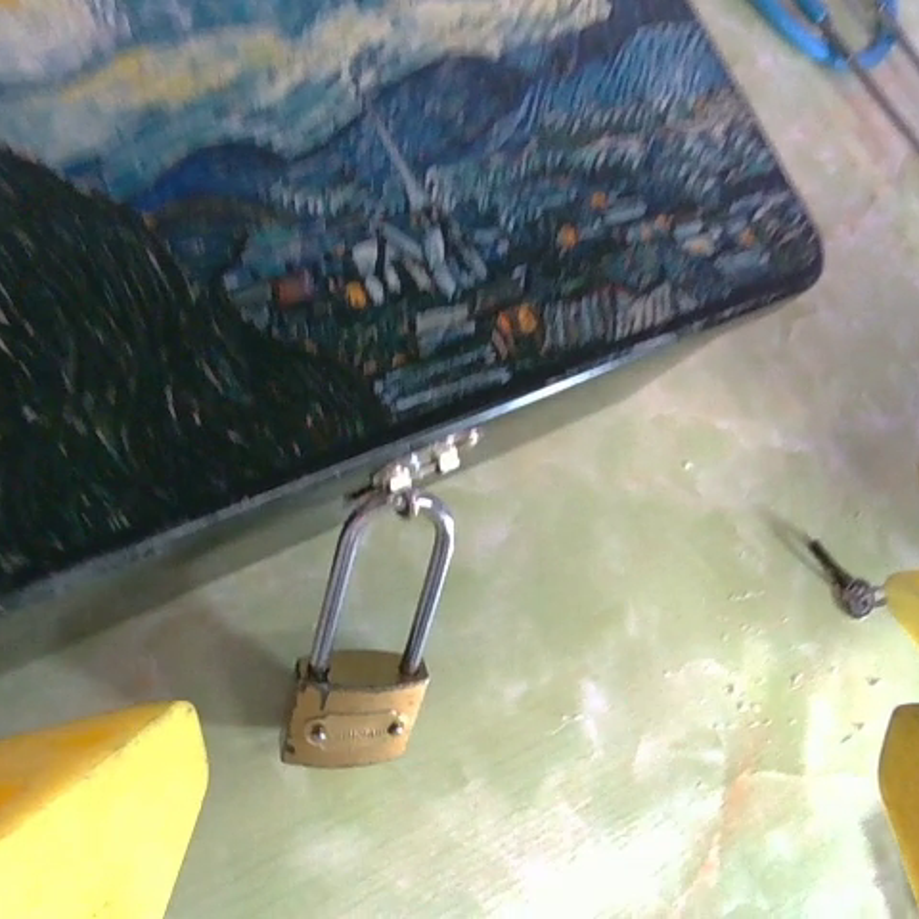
[INFO] TCP lateral offset to the padlock at (357,705): 41 millimeters to the left
[INFO] the clasp at (414,460) lateral side vs the fingertips: Left
[INFO] the box at (265,230) offset from gripper (L/R): 46 millimeters to the left
[INFO] Hand cam up/down from the tool axis for the box at (265,230): Up
[INFO] EE-frame vertical error the padlock at (357,705): 57 millimeters down
[INFO] the padlock at (357,705) along-axis offset from the jaw tips: 50 millimeters
